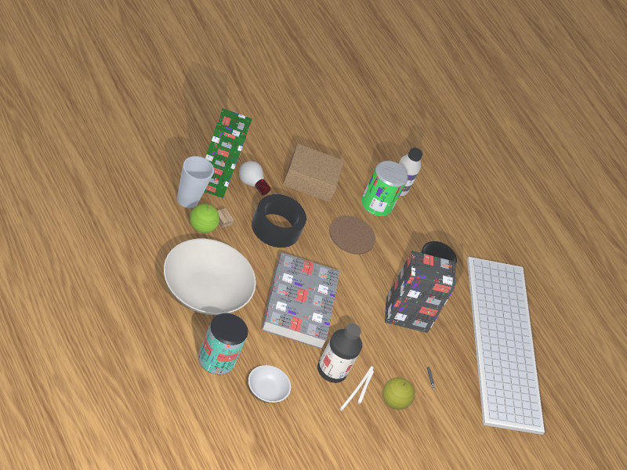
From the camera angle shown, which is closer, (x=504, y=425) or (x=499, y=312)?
(x=504, y=425)

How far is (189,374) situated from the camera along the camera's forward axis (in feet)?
9.149

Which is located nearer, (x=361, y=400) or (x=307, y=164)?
(x=361, y=400)

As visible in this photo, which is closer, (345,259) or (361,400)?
(361,400)

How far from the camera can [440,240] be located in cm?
321.4

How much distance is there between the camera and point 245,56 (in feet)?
11.204

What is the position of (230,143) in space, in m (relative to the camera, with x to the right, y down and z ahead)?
(-0.172, -0.189, 2.984)

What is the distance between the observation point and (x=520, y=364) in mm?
3028

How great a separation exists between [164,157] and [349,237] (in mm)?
437

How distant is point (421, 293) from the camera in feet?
9.631

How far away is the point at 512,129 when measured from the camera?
11.570 feet

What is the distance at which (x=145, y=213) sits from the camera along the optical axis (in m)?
3.015

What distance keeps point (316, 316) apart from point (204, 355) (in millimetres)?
271

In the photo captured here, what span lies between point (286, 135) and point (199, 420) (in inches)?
32.15

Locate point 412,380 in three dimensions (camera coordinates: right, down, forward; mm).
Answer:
(202, 296, 2939)

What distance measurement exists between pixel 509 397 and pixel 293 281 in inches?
19.75

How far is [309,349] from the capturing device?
291.2 cm

